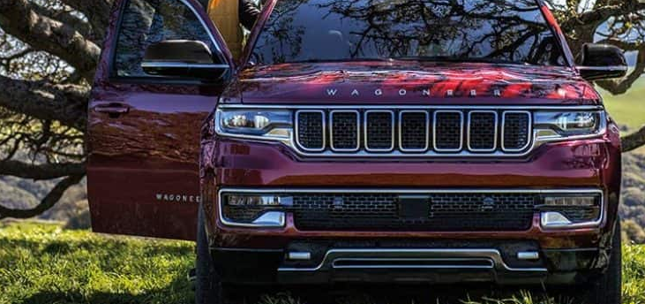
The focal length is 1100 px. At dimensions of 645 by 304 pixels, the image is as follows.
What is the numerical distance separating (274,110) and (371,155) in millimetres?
530

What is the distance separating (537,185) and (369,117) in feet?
2.91

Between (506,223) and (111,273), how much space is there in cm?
410

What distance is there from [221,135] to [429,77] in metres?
1.10

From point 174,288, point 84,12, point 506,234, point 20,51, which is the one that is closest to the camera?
point 506,234

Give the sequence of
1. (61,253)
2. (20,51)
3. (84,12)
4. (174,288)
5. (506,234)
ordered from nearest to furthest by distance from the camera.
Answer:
(506,234)
(174,288)
(61,253)
(84,12)
(20,51)

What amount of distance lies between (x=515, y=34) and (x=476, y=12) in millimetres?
309

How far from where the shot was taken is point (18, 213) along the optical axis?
1831 cm

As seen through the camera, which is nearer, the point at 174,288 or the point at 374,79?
the point at 374,79

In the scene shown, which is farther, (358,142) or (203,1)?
(203,1)

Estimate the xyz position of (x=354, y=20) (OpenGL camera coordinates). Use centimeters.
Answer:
(19, 80, -666)

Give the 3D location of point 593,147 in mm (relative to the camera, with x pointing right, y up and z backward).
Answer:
(1339, 22, -5367)

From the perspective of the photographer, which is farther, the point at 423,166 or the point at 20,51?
the point at 20,51

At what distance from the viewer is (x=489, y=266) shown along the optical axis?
17.6 feet

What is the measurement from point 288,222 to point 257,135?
1.50 feet

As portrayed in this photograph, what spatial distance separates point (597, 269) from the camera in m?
5.48

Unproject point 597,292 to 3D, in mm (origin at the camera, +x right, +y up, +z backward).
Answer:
(1429, -732, -5657)

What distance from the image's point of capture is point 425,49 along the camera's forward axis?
6.40 metres

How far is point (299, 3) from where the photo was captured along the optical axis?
694 centimetres

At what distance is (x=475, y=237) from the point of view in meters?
5.35

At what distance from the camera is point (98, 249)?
36.9 ft

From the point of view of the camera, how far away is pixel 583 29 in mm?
14090

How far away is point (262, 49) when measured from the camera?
6554 millimetres
